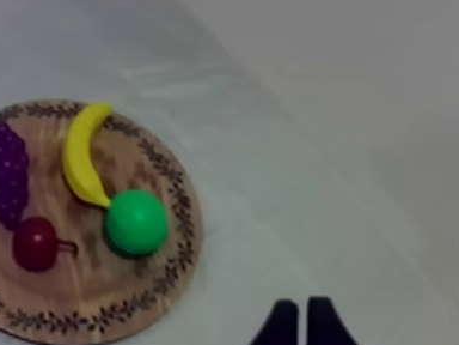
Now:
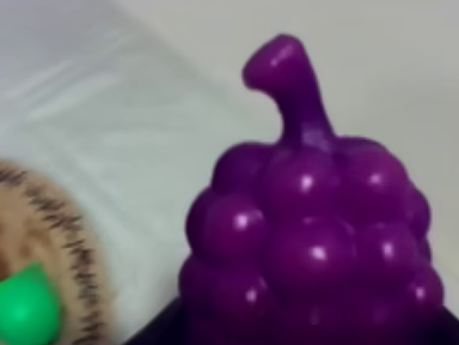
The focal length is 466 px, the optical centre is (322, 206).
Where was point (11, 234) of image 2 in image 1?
[121, 169]
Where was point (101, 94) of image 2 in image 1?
[201, 95]
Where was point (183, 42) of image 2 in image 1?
[266, 77]
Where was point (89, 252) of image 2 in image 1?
[187, 199]
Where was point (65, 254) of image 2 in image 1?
[169, 196]
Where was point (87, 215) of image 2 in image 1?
[186, 175]
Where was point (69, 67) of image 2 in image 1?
[177, 69]
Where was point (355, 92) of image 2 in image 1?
[400, 135]
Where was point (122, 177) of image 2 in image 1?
[215, 157]
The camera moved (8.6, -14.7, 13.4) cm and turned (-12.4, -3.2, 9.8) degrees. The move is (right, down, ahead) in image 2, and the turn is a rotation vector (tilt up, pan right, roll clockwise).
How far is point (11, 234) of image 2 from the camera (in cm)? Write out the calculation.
Match in image 1: (121, 169)
Lens distortion: too large to triangulate
Depth ≈ 39.2 cm
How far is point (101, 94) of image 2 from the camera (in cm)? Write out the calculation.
Match in image 1: (201, 95)
Lens distortion: too large to triangulate
Depth ≈ 52.0 cm
